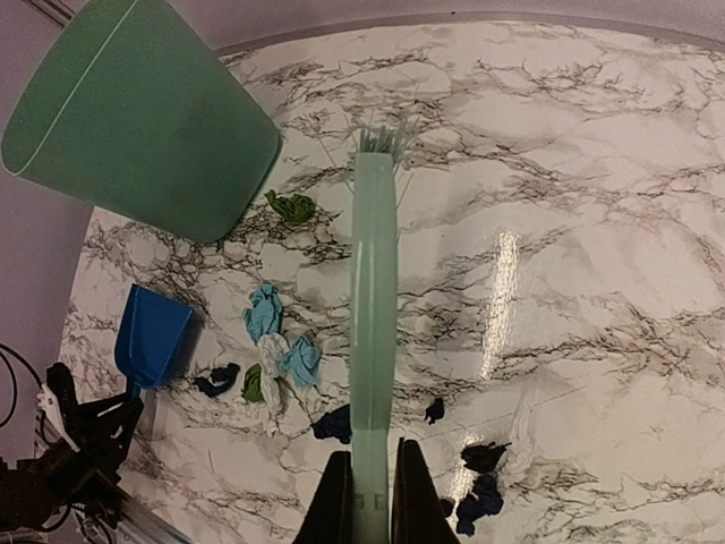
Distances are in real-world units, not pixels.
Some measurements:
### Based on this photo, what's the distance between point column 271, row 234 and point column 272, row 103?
19.4 cm

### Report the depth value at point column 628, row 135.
31.4 cm

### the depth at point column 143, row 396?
45.5 cm

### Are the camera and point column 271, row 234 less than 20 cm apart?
Nope

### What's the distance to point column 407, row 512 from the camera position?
6.6 cm

